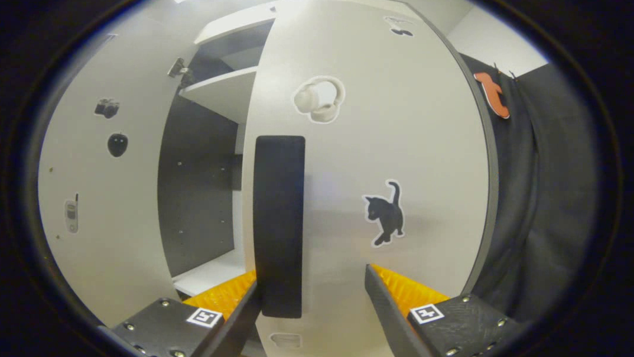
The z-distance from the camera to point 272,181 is 11.2cm.
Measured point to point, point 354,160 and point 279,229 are 8.5cm apart.
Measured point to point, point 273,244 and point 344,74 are 18.0cm apart.
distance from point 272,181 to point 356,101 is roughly 11.2cm
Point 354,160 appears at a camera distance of 15.0cm.
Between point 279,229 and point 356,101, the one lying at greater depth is point 356,101.
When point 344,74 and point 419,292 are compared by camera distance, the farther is point 344,74.
